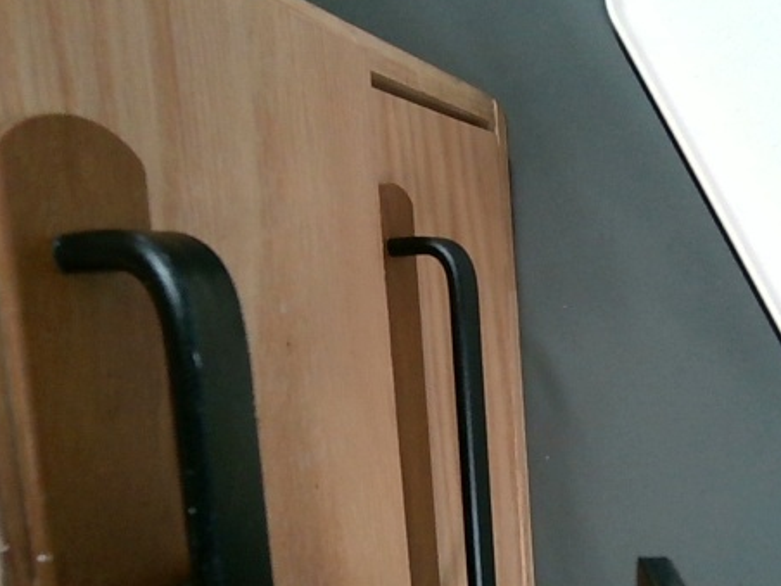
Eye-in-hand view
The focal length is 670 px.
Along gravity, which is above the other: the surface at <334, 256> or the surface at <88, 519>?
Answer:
surface at <88, 519>
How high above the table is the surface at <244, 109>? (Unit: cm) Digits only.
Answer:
20.8
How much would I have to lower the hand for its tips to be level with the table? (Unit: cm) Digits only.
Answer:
22.6
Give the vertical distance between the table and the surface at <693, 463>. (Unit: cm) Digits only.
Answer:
0.0
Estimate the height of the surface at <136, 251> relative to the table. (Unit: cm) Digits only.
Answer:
27.0
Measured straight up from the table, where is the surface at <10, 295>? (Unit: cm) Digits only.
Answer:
28.0
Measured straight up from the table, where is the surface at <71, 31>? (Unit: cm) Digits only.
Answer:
25.7
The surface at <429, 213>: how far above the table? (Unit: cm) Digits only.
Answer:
9.7
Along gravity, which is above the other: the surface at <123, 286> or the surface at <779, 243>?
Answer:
surface at <123, 286>
